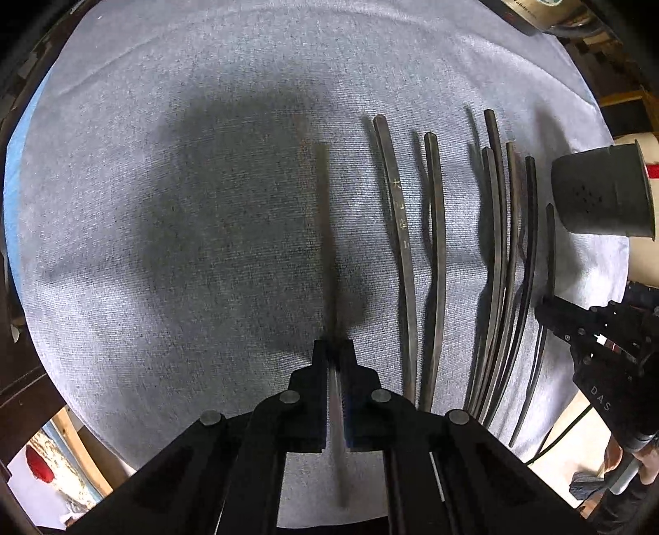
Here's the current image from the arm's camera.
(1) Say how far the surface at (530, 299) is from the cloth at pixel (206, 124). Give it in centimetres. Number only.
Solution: 21.9
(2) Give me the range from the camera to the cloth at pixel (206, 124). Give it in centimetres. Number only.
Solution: 9.1
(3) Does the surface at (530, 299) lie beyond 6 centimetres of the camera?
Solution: yes
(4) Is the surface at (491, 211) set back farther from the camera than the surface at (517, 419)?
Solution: no
